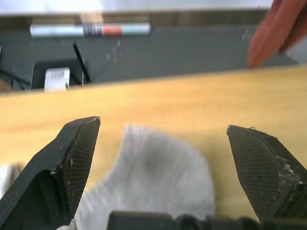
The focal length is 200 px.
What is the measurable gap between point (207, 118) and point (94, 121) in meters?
0.10

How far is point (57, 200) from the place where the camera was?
0.207 ft

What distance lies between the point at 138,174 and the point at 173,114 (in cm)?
5.7

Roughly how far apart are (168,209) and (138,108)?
8.1 centimetres

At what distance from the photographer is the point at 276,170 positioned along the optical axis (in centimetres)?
6.7

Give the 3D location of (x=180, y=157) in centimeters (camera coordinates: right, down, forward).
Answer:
(1.9, 3.0, 13.8)

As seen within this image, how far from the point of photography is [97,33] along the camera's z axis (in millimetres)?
905

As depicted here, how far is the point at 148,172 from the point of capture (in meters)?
0.14

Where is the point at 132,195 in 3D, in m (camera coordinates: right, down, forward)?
(-0.015, 0.055, 0.132)

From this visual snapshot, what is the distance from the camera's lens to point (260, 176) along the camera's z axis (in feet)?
0.25

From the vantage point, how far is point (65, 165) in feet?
0.20

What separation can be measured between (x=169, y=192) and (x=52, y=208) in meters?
0.08

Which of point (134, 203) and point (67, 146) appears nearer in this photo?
point (67, 146)

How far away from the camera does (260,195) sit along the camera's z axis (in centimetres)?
7.5

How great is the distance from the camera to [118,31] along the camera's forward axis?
917mm

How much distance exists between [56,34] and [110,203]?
0.97 meters

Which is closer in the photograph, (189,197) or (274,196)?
(274,196)

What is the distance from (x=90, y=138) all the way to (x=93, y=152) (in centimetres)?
1.1

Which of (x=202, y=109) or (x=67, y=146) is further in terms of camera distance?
(x=202, y=109)

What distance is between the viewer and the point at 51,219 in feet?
0.21

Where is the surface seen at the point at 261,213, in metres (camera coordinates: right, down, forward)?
(0.042, 0.038, 0.074)
